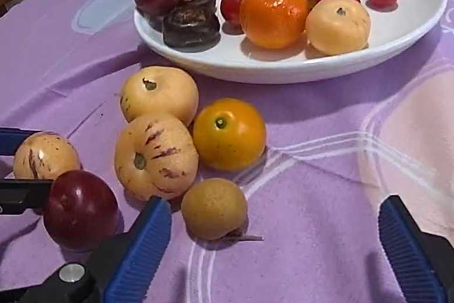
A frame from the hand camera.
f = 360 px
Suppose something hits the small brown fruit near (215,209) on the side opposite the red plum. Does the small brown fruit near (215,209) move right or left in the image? left
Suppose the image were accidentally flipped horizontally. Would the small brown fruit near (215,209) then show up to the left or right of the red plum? left
